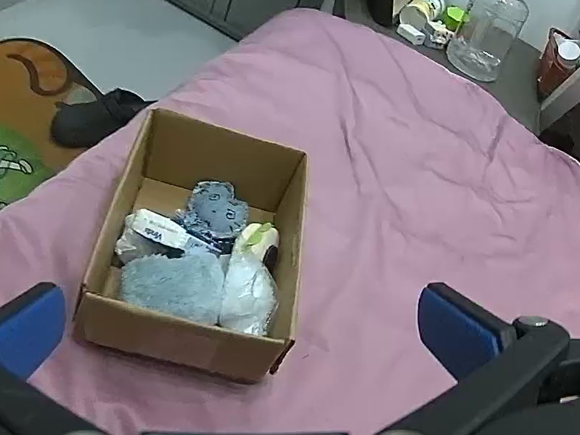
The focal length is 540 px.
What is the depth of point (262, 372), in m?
0.397
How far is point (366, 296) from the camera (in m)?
0.518
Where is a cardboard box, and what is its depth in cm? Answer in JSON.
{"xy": [178, 150], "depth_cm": 51.9}
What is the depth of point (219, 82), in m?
0.698
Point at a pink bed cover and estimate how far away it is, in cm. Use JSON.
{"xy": [428, 183], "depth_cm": 66.2}
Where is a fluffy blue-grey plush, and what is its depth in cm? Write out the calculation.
Position in the image: (186, 285)
Endpoints: (120, 275), (222, 292)
Apparent size = sqrt((222 - 120)**2 + (292 - 275)**2) = 103 px
Real size ~ 7.9 cm
Depth = focal length * real size / apparent size = 540 * 7.9 / 103 = 41.4 cm
